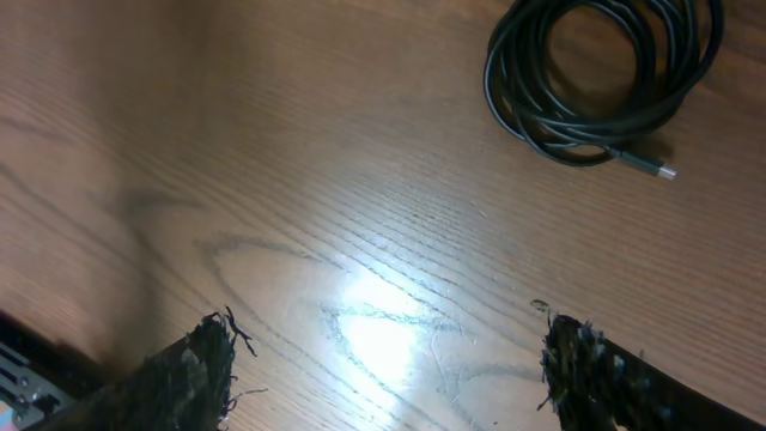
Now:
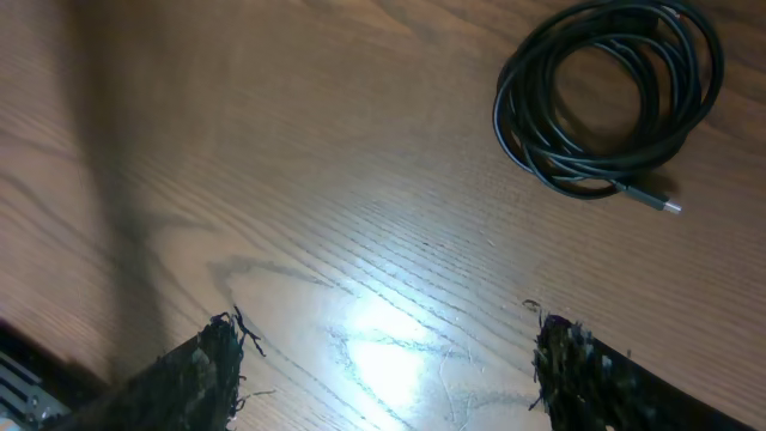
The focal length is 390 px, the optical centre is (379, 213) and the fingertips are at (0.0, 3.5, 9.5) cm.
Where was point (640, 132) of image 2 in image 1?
[635, 95]
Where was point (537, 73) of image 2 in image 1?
[530, 35]
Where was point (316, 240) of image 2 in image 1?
[304, 214]
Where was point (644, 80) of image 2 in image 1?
[641, 41]
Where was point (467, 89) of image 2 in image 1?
[457, 53]
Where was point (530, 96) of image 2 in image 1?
[522, 59]
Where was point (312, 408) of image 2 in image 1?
[305, 384]
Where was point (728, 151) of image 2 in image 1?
[724, 113]
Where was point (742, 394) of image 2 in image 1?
[731, 359]
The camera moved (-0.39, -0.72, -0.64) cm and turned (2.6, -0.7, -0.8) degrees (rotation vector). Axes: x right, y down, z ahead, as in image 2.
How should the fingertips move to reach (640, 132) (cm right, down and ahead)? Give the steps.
Match in image 1: (635, 95)
Lens distortion: small
Corrected for the turn = (635, 95) rotated by (-2.6, 0.7, 0.8) degrees = (640, 117)
Parallax in y = 117 - 132 = -15 px
Pixels from centre = 117 - 213 = -96 px
Depth = (focal length * move down - pixels from centre * move ahead) / parallax = (390 * (-0.72) - (-96) * (-0.64)) / (-15) = (-280.8 - 61.44) / (-15) = -342.24 / (-15) = 22.8 cm
Right of the camera ~ 15.5 cm
Down from the camera ~ -4.8 cm
Offset = (right, down, depth) - fingertips = (15.5, -4.8, 22.8) - (0.0, 3.5, 9.5) = (15.5, -8.3, 13.3) cm
Between the fingers? no
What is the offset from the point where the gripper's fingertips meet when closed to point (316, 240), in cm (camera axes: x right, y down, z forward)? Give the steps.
Match in image 1: (304, 214)
Lens distortion: small
Corrected for the turn = (304, 214) rotated by (-2.6, 0.7, 0.8) degrees = (309, 231)
Parallax in y = 231 - 240 = -9 px, too small to triangulate
Depth by eye ~ 28.6 cm
Right of the camera = (x - centre x) * depth / focal length = (316 - 379) * 28.6 / 390 = -4.6 cm
Down from the camera = (y - centre y) * depth / focal length = (240 - 213) * 28.6 / 390 = 2.0 cm
Offset = (right, down, depth) - fingertips = (-4.6, 2.0, 28.6) - (0.0, 3.5, 9.5) = (-4.6, -1.5, 19.1) cm
Between the fingers? no
